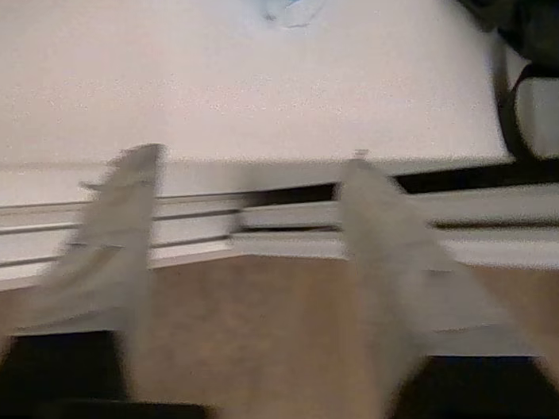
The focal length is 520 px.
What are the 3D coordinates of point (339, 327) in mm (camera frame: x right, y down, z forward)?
(122, 251, 1146)

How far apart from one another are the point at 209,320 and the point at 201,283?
0.065m

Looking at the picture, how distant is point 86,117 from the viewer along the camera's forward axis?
22.4cm

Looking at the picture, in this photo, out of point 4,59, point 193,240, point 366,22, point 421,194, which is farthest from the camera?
point 193,240

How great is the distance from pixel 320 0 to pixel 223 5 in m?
0.087

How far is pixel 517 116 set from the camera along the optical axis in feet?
1.606

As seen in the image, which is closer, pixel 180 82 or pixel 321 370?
pixel 180 82

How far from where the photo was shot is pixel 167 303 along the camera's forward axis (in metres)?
0.832

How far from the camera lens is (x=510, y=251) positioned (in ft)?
1.671

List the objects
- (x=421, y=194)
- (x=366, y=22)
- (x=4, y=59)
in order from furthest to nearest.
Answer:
1. (x=421, y=194)
2. (x=366, y=22)
3. (x=4, y=59)

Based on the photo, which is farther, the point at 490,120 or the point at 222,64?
the point at 490,120

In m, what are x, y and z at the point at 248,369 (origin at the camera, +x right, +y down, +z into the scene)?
(-0.059, 0.289, 0.949)

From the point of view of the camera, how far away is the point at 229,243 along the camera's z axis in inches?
32.91

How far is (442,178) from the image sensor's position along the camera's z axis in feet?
1.957

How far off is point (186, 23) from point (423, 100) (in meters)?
0.228

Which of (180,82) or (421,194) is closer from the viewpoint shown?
(180,82)

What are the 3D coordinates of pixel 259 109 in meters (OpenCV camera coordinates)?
(-0.013, -0.059, 0.302)

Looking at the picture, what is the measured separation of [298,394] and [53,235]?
1.999 ft

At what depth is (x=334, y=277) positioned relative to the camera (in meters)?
1.147

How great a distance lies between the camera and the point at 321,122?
341 millimetres

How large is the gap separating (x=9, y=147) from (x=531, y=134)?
0.457 metres

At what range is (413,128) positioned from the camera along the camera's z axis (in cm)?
41.6

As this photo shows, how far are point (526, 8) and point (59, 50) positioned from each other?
1.198 ft
